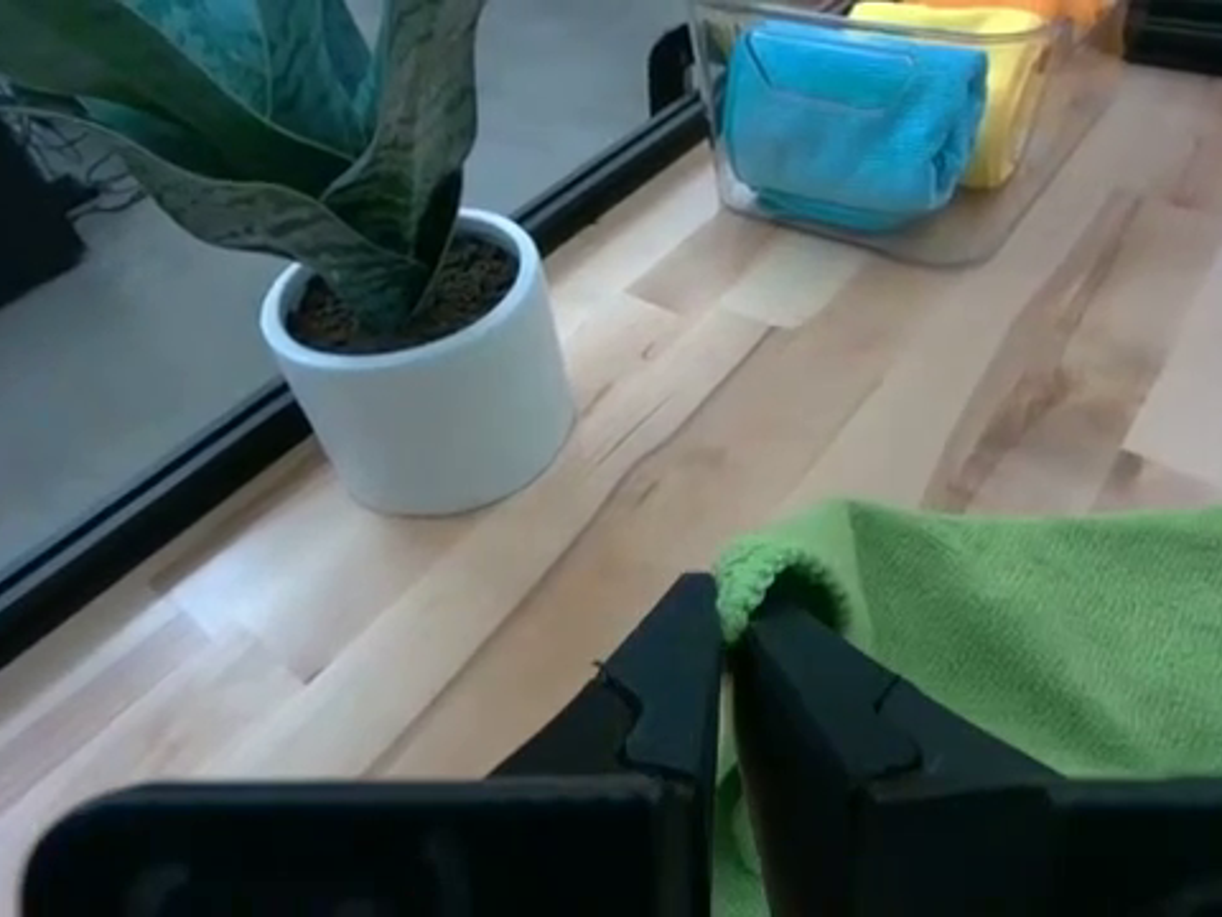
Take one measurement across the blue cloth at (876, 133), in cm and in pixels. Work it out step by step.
Real size ≈ 11.3 cm
Opposite edges: (724, 110), (973, 148)
Size in pixels = sqrt((973 - 724)^2 + (148 - 110)^2) = 252 px
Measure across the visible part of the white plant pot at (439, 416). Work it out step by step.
Real size ≈ 8.9 cm
Opposite edges: (304, 412), (554, 331)
Size in pixels = sqrt((554 - 304)^2 + (412 - 331)^2) = 263 px
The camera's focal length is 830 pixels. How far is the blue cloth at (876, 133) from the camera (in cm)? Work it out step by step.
Depth = focal length * real size / size in pixels = 830 * 11.3 / 252 = 37.2 cm
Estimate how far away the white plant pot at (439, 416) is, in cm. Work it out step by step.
Depth = focal length * real size / size in pixels = 830 * 8.9 / 263 = 28.1 cm
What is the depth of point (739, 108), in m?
0.382
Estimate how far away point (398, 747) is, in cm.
24.6
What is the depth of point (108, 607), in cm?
29.4
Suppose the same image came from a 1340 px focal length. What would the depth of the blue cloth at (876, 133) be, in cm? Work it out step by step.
Depth = focal length * real size / size in pixels = 1340 * 11.3 / 252 = 60.1 cm
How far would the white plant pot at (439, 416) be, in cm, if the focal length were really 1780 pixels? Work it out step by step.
Depth = focal length * real size / size in pixels = 1780 * 8.9 / 263 = 60.2 cm
